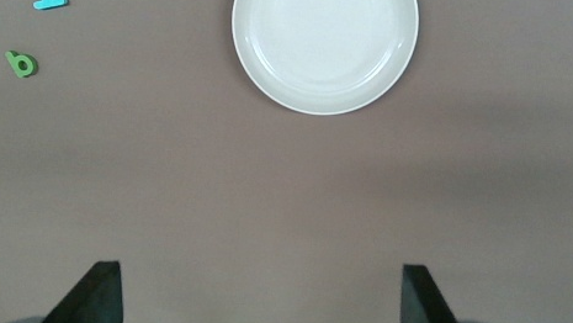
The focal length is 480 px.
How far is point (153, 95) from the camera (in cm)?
55.5
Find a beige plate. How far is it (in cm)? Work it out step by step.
Pixel: (327, 20)
Edge pixels: (232, 21), (418, 21)
Span in the image = 418 - 232 = 186 px
True span ≈ 19.8 cm
Distance from the camera = focal length × true span / span in the image = 480 × 19.8 / 186 = 51.1 cm
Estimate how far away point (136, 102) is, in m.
0.56
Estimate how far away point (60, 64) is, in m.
0.55
